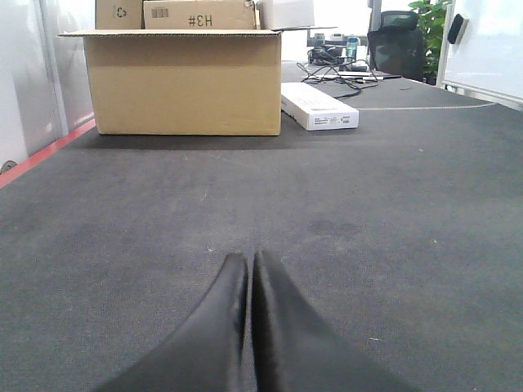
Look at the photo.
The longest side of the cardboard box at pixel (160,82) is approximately 17.5 inches.
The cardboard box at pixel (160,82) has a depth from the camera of 37.2 inches.
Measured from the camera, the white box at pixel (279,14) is 32.9 inches away.
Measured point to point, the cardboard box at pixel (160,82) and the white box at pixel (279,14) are 12.3 inches apart.
